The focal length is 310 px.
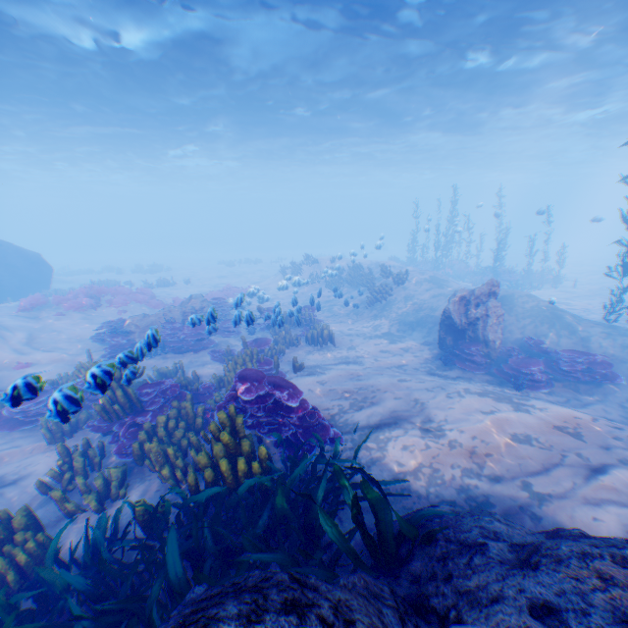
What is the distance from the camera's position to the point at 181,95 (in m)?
19.1

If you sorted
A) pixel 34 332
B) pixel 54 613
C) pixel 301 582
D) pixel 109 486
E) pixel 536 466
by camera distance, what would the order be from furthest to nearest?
pixel 34 332
pixel 109 486
pixel 536 466
pixel 54 613
pixel 301 582

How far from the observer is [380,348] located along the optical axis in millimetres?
12930

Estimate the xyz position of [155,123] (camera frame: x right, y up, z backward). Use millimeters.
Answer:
(-12105, 14578, -23984)

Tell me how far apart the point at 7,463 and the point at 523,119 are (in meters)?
35.5

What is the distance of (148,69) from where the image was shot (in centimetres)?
1583

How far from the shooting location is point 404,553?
3.21 meters

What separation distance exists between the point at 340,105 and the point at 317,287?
12.4 meters

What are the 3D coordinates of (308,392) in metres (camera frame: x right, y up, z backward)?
(-0.14, -1.99, -7.93)

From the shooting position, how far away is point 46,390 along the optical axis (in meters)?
9.05

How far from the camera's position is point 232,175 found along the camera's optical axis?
4931cm

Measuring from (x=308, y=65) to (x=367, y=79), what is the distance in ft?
12.4

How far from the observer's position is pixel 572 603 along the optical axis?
6.80 feet

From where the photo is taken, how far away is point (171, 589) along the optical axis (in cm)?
332

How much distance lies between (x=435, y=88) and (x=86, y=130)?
86.5 ft

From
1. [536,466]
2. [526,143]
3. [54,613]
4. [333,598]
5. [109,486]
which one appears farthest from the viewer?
[526,143]

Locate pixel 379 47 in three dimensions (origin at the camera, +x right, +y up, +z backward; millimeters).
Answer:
(2992, 12216, -14398)

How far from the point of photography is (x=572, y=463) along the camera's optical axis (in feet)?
14.6

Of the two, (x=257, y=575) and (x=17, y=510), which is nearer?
(x=257, y=575)

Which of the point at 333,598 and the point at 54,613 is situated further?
the point at 54,613

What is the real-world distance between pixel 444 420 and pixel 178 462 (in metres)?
4.75

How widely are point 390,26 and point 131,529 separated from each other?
59.1 feet

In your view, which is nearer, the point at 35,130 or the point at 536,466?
the point at 536,466
